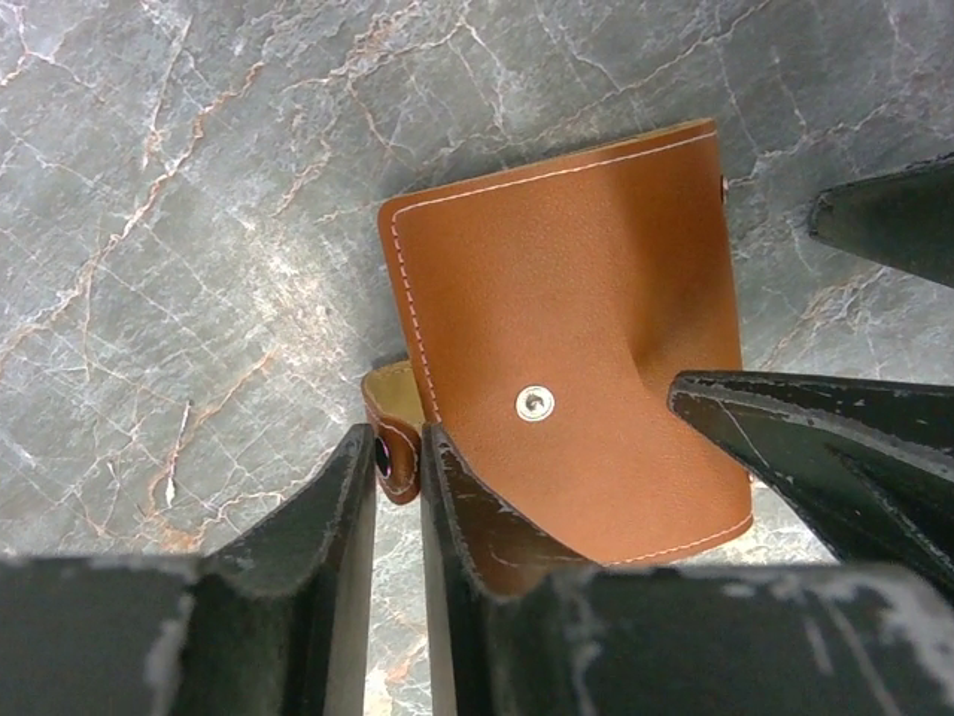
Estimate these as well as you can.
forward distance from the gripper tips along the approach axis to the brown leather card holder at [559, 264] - 2.4 centimeters
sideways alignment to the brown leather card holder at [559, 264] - right: 3.6 centimeters
